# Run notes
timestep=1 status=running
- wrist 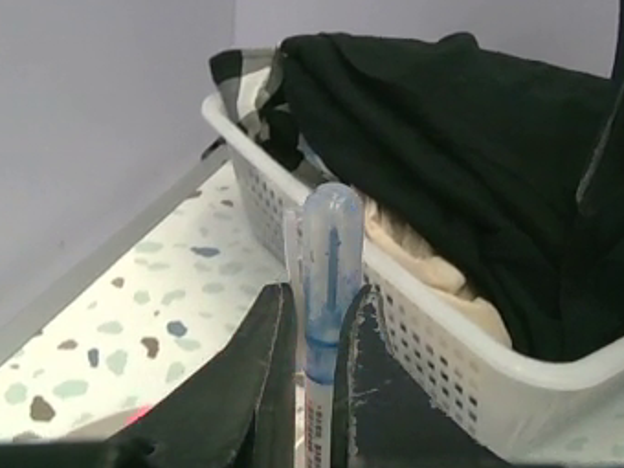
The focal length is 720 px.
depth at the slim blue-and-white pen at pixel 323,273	0.133 metres
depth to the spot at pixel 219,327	0.476 metres
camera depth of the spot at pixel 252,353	0.107 metres
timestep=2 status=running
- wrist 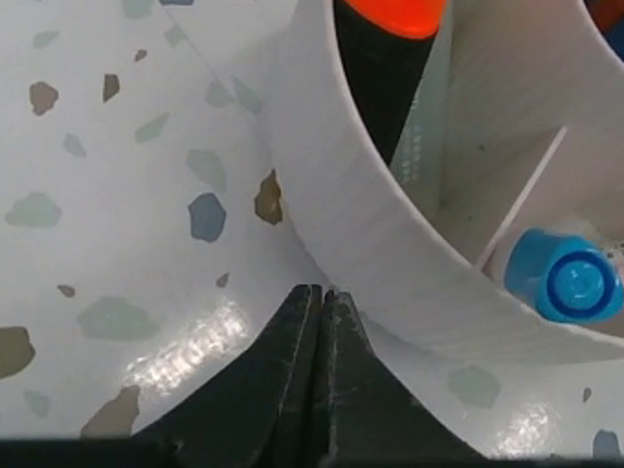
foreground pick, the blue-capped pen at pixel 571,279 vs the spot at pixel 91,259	The blue-capped pen at pixel 571,279
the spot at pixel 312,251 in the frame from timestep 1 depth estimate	0.134 metres
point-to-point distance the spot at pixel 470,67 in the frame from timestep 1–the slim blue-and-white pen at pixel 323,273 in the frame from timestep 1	0.377 metres
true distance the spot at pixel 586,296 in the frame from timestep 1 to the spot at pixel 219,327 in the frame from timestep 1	0.234 metres
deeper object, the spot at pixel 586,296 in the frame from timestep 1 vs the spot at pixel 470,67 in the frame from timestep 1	The spot at pixel 470,67 in the frame from timestep 1
